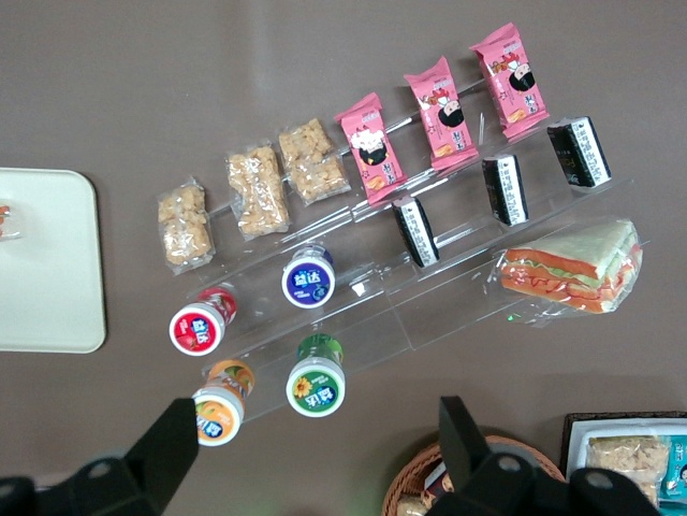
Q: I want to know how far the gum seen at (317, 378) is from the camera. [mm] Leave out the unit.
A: 384
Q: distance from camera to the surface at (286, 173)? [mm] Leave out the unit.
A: 552
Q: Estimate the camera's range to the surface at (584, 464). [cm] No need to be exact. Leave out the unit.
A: 63
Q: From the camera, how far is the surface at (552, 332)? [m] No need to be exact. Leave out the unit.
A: 0.62
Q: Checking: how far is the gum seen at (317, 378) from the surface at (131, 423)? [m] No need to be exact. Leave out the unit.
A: 0.43
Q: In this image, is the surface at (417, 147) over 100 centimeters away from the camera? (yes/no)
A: No.
